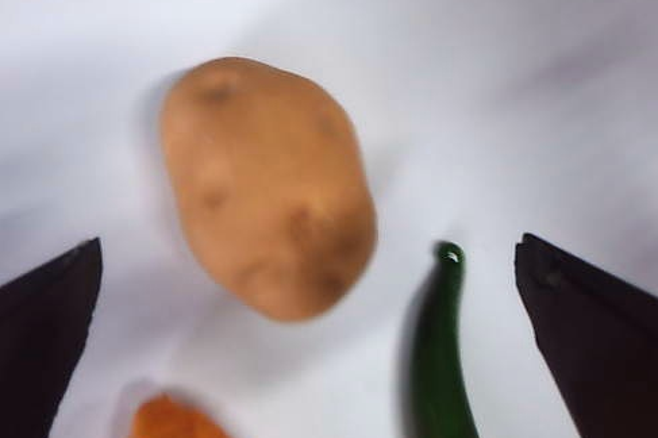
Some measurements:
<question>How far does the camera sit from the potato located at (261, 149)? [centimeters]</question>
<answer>18.6 cm.</answer>
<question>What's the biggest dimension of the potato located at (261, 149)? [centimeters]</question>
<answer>8.7 cm.</answer>
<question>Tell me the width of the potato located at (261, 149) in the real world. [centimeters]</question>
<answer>6.0 cm.</answer>
